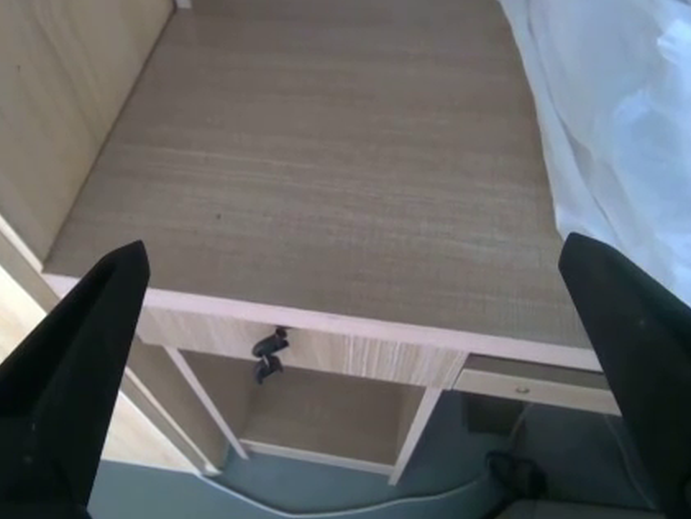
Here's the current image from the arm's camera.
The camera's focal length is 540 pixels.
As seen in the photo, which lies farther from the camera: pixel (x=632, y=326) or pixel (x=463, y=358)? Reply in plain English. My answer is pixel (x=463, y=358).
Please determine how far apart the shopping bag @ (x=680, y=138) and pixel (x=140, y=376) are. Reply in plain English. Roughly 527 millimeters.
Which has the larger depth value, pixel (x=498, y=304) or the shopping bag @ (x=680, y=138)? Reply in plain English. Pixel (x=498, y=304) is the more distant one.
Can you tell how far pixel (x=375, y=55) is from the camera? Reply in plain English. Approximately 517 millimeters.
Range to pixel (x=429, y=0)? Reply in plain English. Close to 570 millimeters.
how far away is pixel (x=140, y=376) from the camera in this shot
Reply in plain English. I'd say 574 millimeters.
Say the depth of pixel (x=243, y=28). Reply in plain English. I'd estimate 537 millimeters.
How far from pixel (x=243, y=28) is pixel (x=375, y=55)? Reply in plain English. Straight line: 137 millimeters.
